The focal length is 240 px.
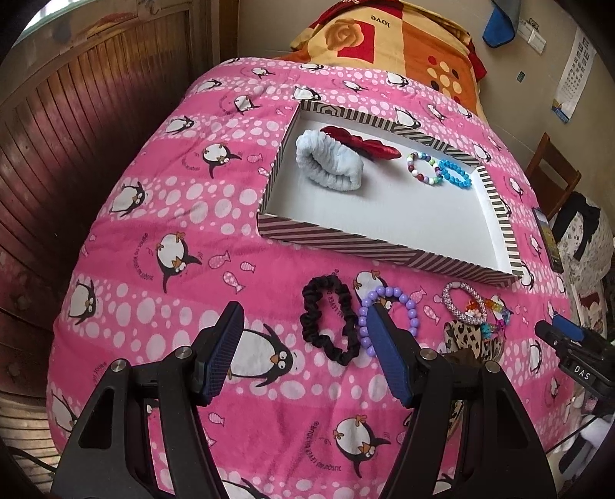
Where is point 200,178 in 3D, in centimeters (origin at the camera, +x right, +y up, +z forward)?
(-11.8, 8.3, 24.2)

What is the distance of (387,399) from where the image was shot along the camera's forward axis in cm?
16.8

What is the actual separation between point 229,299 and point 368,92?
450 mm

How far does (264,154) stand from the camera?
27.7cm

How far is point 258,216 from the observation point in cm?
19.5

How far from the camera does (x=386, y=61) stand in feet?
1.33

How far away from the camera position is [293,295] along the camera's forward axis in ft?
0.66

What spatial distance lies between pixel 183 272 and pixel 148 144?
0.22 m

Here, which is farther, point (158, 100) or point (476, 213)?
point (158, 100)

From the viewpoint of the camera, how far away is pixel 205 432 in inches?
5.32

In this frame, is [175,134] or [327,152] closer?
[327,152]

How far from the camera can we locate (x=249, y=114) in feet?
1.03

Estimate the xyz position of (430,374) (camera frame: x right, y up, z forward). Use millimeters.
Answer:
(42, -41, 63)

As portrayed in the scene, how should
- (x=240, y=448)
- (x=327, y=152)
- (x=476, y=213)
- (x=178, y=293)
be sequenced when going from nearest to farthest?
1. (x=240, y=448)
2. (x=178, y=293)
3. (x=327, y=152)
4. (x=476, y=213)

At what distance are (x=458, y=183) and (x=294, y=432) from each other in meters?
0.39

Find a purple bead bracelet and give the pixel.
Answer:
[388,315]

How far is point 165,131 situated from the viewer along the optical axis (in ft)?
0.90

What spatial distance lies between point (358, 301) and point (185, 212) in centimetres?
19.2

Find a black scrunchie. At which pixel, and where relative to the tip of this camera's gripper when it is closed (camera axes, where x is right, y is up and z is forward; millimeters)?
[327,321], offset (20, -24, 65)
